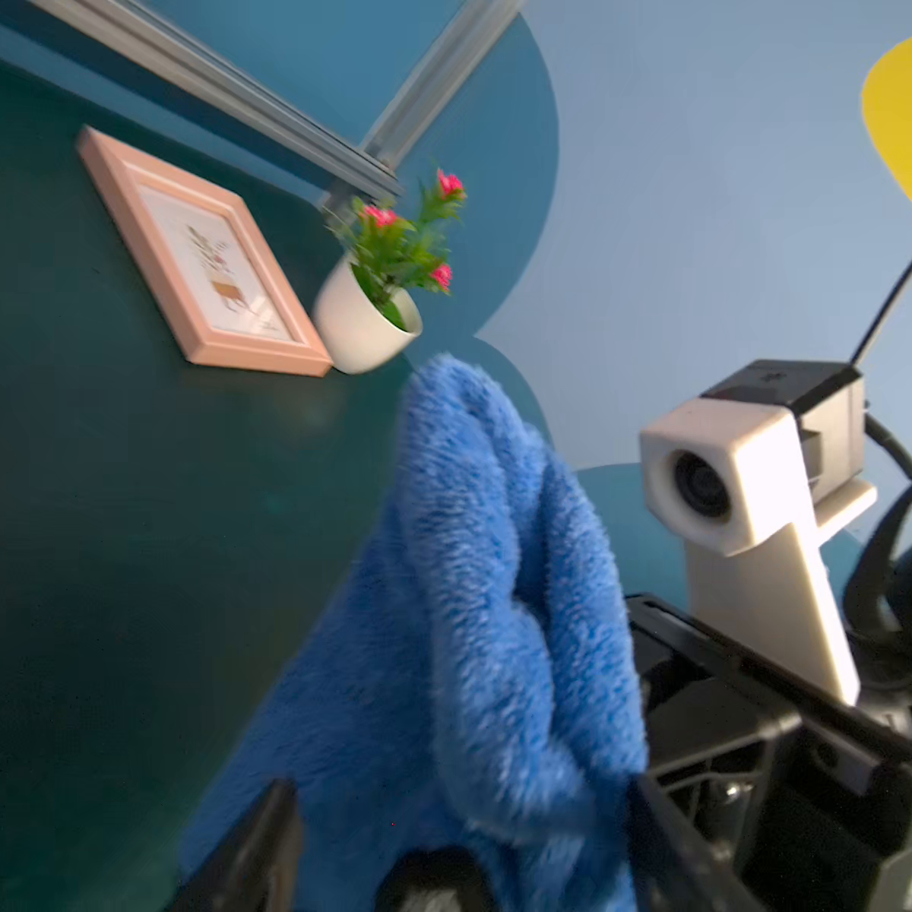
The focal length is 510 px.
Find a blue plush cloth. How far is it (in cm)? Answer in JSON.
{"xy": [531, 729], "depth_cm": 8.2}
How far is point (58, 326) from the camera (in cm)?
29.6
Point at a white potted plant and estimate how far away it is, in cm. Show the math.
Location: (369, 321)
Endpoints: (342, 259), (449, 285)
Size in pixels = √((449 - 342)² + (285 - 259)²) = 110 px
Real size ≈ 9.7 cm
Distance = focal length · real size / size in pixels = 510 · 9.7 / 110 = 45.0 cm
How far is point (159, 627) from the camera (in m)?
0.260
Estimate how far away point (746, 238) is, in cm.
49.7
